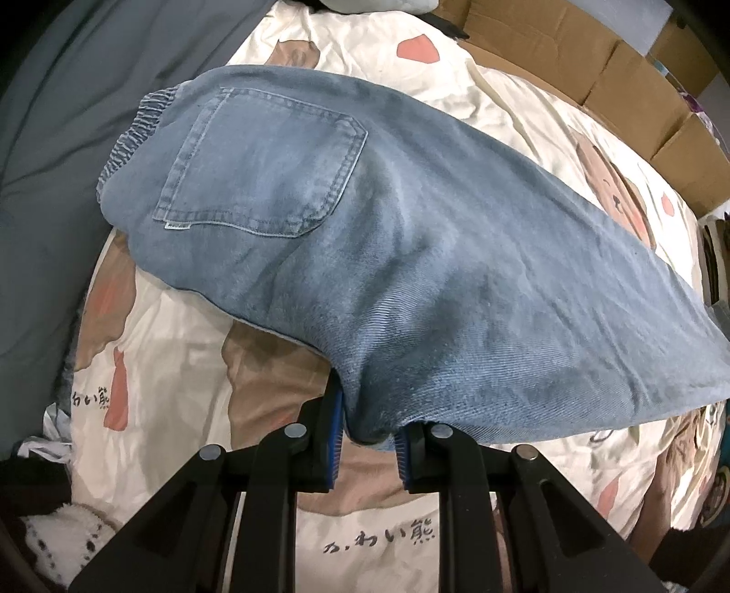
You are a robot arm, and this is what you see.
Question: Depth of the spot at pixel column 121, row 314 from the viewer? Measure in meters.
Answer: 0.186 meters.

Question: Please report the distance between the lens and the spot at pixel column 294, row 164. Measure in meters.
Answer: Looks like 0.174 meters.

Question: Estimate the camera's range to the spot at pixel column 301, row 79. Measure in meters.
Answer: Around 0.203 meters.

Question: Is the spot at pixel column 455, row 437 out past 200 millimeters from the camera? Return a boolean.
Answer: false

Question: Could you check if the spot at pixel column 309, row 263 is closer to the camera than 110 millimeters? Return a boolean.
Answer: false

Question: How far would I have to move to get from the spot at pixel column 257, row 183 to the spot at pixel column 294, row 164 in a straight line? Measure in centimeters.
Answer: Best guess: 2.9 centimeters.

